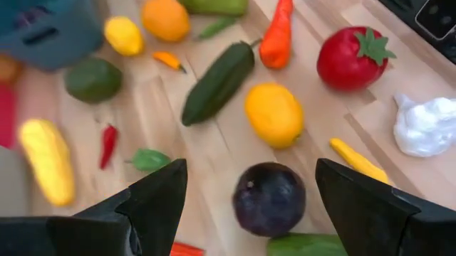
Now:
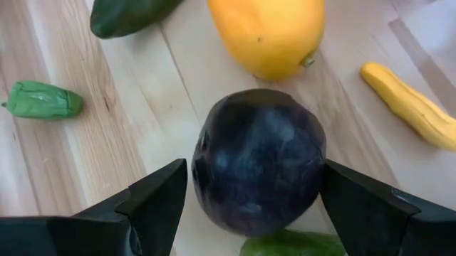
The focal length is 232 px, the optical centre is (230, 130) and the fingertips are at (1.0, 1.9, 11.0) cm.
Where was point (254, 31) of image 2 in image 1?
[269, 127]
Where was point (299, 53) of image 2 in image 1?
[292, 136]
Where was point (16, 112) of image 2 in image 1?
[138, 166]
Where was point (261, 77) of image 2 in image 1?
[274, 147]
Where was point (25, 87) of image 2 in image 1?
[143, 152]
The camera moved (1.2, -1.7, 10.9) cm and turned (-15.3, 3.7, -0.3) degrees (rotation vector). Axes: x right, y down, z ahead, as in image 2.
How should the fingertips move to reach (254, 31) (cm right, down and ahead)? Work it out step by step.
In image 1: (269, 127)
Lens distortion: small
Without the rotation = (269, 127) rotated by (15.3, -3.7, 0.3) degrees = (255, 64)
Parallax in y = 64 − 31 = 33 px
Pixels from centre = 64 − 130 = -66 px
Depth = (focal length × move down − pixels from centre × move ahead) ÷ parallax = (232 × (-1.7) − (-66) × 10.9) ÷ 33 = (-394.4 − (-719.4)) ÷ 33 = 325 ÷ 33 = 9.8 cm
Right of the camera = (x − centre x) × depth ÷ focal length = (254 − 230) × 9.8 ÷ 232 = 1.0 cm
Down from the camera = (y − centre y) × depth ÷ focal length = (31 − 130) × 9.8 ÷ 232 = -4.2 cm
From the fingertips = (right, down, depth) − fingertips = (1.0, -4.2, 9.8) − (1.0, 1.9, 11.0) = (0.0, -6.1, -1.2) cm
Is that point where the fingertips would close? no
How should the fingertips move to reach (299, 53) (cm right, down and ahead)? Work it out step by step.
In image 1: (292, 136)
Lens distortion: small
Without the rotation = (292, 136) rotated by (15.3, -3.7, 0.3) degrees = (278, 74)
Parallax in x = 278 − 299 = -21 px
Pixels from centre = 278 − 230 = 48 px
Depth = (focal length × move right − pixels from centre × move ahead) ÷ parallax = (232 × 1.2 − 48 × 10.9) ÷ (-21) = (278.4 − 523.2) ÷ (-21) = -244.8 ÷ (-21) = 11.7 cm
Right of the camera = (x − centre x) × depth ÷ focal length = (299 − 230) × 11.7 ÷ 232 = 3.5 cm
Down from the camera = (y − centre y) × depth ÷ focal length = (53 − 130) × 11.7 ÷ 232 = -3.9 cm
From the fingertips = (right, down, depth) − fingertips = (3.5, -3.9, 11.7) − (1.0, 1.9, 11.0) = (2.5, -5.8, 0.7) cm
Is that point where the fingertips would close? no
